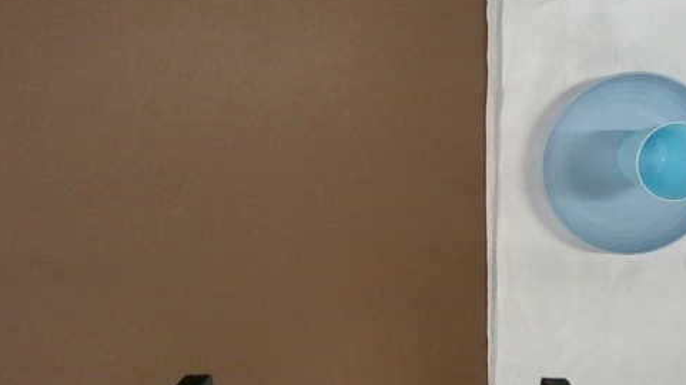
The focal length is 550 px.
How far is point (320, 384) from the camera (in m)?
0.666
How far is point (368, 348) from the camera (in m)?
0.658
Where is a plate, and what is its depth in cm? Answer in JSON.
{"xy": [616, 217], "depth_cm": 61.9}
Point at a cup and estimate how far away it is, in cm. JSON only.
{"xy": [668, 158], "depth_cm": 57.5}
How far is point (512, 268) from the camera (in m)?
0.637
